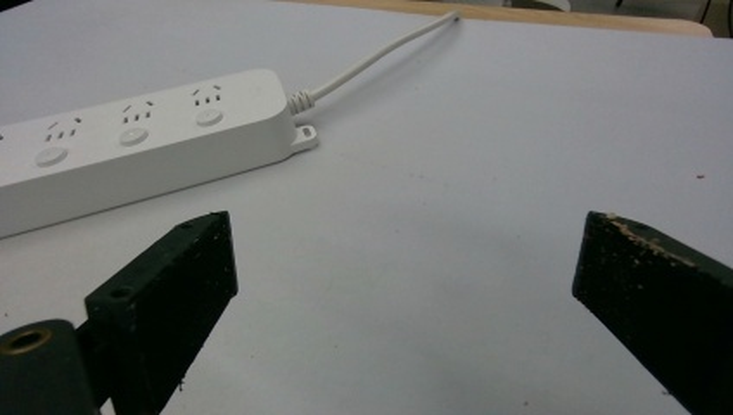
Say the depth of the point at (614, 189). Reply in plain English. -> Roughly 18.9 centimetres.
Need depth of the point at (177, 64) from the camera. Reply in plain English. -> It's 34.6 centimetres away.
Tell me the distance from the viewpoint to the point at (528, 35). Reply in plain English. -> Maybe 32.8 centimetres.
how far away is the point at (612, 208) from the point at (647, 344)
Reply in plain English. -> 12.7 centimetres or so.
